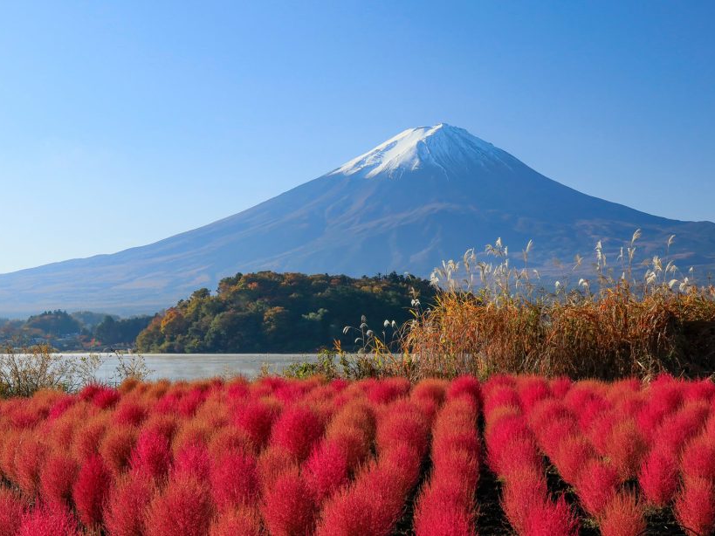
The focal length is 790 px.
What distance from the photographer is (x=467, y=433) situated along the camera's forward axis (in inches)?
249

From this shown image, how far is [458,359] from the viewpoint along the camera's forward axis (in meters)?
10.5

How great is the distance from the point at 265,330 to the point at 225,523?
22.5 m

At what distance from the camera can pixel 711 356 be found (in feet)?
34.1

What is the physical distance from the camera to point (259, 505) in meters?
4.47

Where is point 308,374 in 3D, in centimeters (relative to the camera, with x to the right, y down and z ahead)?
(-73, 158, 1172)

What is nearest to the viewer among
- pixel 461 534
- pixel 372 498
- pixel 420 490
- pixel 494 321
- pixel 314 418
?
pixel 461 534

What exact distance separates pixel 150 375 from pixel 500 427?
43.1ft

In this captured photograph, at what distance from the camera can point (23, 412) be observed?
8.13 metres

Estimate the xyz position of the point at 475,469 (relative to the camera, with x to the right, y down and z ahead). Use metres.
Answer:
(0.80, 1.37, 5.39)

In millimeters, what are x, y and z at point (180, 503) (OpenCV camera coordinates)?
(-929, 1234, 4107)

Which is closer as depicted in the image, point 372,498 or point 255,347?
point 372,498

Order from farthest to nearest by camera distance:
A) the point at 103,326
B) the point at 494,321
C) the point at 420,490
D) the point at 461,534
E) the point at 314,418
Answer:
the point at 103,326 > the point at 494,321 > the point at 314,418 > the point at 420,490 > the point at 461,534

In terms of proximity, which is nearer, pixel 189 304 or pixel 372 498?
pixel 372 498

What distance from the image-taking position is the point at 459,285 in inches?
430

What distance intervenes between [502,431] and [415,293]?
15.5 feet

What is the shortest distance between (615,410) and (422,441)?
1873 millimetres

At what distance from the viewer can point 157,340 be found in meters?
28.7

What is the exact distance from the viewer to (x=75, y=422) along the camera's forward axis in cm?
738

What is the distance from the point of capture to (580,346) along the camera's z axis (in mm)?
10008

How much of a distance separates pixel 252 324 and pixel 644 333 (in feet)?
58.6

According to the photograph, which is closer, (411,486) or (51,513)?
(51,513)

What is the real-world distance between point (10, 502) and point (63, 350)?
2548cm
